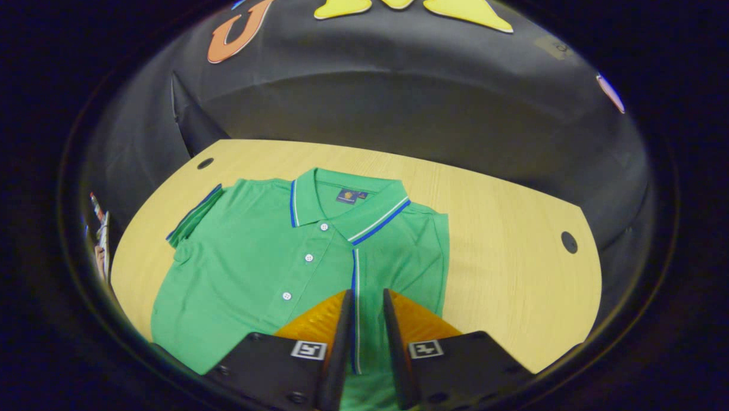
Find the distance between the spot at pixel (301, 135) and the camera. Report lengths in cm. A rough figure will do. Its depth is about 41 cm.
Find the distance between the spot at pixel (460, 120) and the camera. Report lengths in cm. A rough figure will do. Its depth is about 27 cm.
Find the distance between the spot at pixel (407, 337) and the camera. Report lengths in cm. A rough figure will do. Its depth is about 7 cm.
Find the distance between the spot at pixel (414, 235) and the camera. Report lengths in cm. A rough figure will do. Its depth is about 22 cm.
